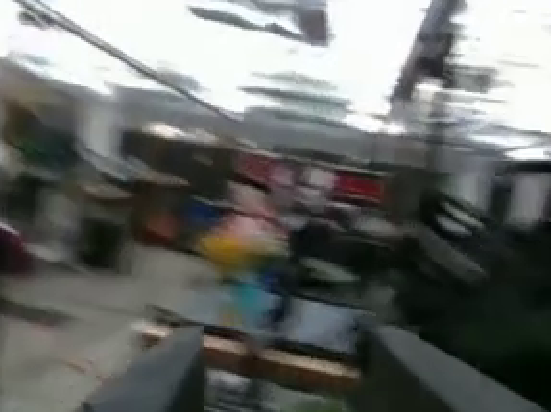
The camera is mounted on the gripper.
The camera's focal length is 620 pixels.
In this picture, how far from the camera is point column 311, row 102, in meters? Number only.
5.56
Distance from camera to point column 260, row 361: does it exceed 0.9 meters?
Yes
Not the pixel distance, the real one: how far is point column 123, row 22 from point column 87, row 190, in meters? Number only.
1.59
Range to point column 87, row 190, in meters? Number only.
5.87
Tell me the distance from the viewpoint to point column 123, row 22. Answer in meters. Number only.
5.37
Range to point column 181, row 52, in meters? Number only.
5.43
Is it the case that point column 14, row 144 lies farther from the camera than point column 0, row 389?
Yes
